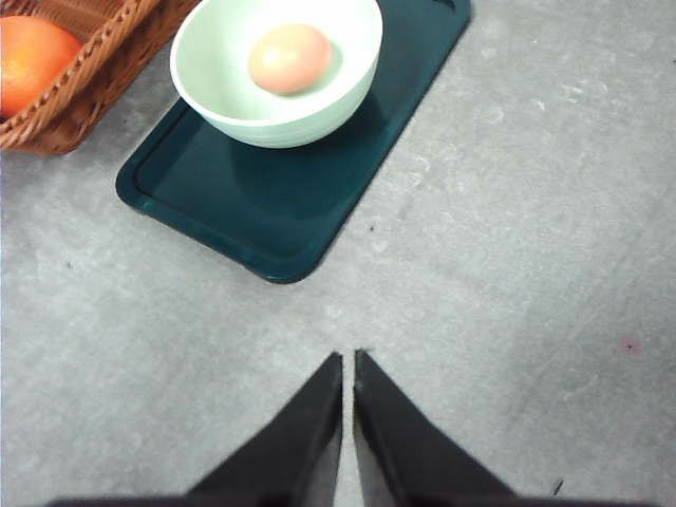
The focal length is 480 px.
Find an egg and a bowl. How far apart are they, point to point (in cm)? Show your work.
Egg: pixel (289, 57), depth ≈ 32.4 cm
Bowl: pixel (217, 36), depth ≈ 33.0 cm
Offset across the image ≈ 5.3 cm
Depth offset = 33.0 − 32.4 = 0.6 cm
Straight-line distance = √(offset across the image² + depth offset²) = √(5.3² + 0.6²) = 5.3 cm
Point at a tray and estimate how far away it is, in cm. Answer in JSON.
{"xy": [268, 208], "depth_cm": 31.7}
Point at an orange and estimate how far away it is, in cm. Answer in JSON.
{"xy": [36, 50], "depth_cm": 32.5}
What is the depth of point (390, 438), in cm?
8.2
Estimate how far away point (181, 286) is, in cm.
30.6
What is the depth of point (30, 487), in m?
0.267
